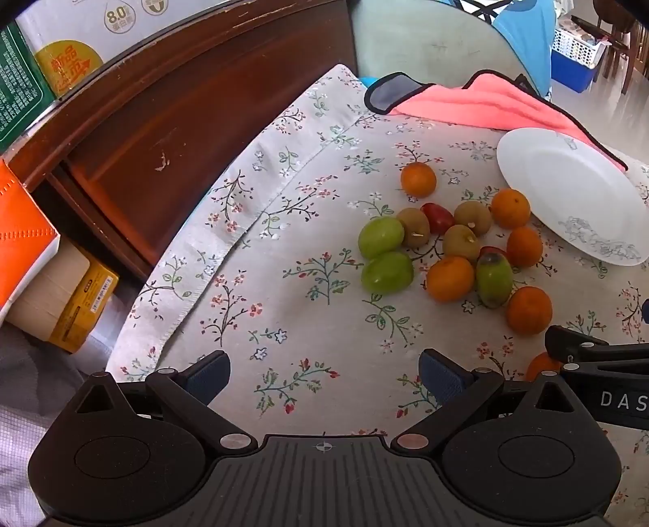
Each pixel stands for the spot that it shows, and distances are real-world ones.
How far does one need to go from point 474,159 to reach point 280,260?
0.725ft

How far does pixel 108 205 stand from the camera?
0.607 ft

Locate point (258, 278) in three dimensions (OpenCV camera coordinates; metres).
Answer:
(-0.052, -0.002, 0.232)

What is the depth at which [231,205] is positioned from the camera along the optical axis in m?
0.250

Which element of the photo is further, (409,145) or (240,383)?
(409,145)

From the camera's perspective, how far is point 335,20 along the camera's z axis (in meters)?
0.311

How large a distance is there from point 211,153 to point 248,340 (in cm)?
17.6

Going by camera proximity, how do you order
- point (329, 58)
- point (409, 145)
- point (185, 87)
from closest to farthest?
point (185, 87), point (409, 145), point (329, 58)

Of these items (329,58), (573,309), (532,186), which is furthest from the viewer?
(329,58)

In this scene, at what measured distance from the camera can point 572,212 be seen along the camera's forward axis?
0.211 metres

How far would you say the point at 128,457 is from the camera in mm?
45

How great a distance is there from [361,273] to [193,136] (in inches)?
7.36

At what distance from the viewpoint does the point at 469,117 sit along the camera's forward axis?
29.8 centimetres

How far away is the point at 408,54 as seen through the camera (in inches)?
14.43

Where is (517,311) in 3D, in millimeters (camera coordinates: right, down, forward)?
(121, 20, 164)

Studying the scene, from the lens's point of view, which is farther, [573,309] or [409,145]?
[409,145]

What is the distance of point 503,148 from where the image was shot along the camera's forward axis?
0.831ft

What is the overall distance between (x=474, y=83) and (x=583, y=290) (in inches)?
12.07

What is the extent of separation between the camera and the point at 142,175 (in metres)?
0.201

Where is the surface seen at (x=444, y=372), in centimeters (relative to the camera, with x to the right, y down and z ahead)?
(4.8, 3.7, 11.2)

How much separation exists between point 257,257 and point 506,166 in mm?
247

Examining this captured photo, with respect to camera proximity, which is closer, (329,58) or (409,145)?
(409,145)

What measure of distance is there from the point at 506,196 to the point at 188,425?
246 millimetres
